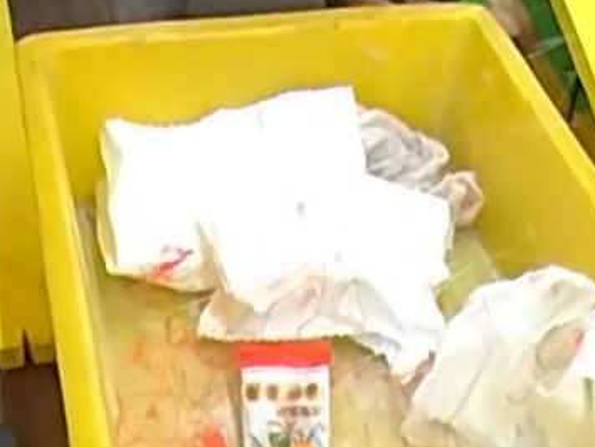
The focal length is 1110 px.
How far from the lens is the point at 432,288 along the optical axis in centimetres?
40.0

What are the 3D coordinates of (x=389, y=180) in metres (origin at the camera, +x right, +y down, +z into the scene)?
(0.035, -0.016, 0.426)

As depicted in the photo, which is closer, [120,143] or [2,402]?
[2,402]

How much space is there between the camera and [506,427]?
36.3 cm

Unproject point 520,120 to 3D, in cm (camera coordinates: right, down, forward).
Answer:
(8.0, -3.7, 39.7)

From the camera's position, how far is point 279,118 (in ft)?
1.40

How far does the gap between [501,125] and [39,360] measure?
185 mm

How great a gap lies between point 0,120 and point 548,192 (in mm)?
225

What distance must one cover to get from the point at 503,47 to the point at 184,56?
0.388ft

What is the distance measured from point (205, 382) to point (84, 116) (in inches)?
4.24

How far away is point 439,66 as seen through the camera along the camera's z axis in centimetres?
43.2

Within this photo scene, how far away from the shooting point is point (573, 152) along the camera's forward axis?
0.37m

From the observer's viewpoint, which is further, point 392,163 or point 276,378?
point 392,163

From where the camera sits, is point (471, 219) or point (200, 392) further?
point (471, 219)

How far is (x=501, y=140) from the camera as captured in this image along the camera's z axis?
40.8cm

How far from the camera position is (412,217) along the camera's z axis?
16.07 inches

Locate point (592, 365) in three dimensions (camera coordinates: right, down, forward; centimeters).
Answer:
(8.7, 4.2, 32.5)

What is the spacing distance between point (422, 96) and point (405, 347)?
0.369 feet

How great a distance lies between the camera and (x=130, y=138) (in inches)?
16.35

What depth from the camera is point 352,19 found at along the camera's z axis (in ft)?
1.38

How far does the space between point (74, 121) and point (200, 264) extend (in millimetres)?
70
